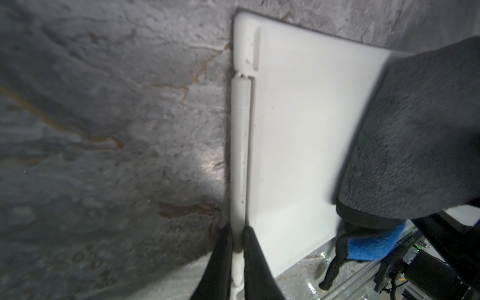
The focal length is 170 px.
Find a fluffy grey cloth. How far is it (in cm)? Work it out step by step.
Position in the image: (412, 174)
Edges: (408, 57), (408, 218)
Apparent size = 218 - 57 = 161 px
Real size ~ 9.8 cm
Depth = focal length * real size / apparent size = 170 * 9.8 / 161 = 10.3 cm
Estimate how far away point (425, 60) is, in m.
0.099
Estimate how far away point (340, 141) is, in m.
0.113
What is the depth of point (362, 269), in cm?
25.2
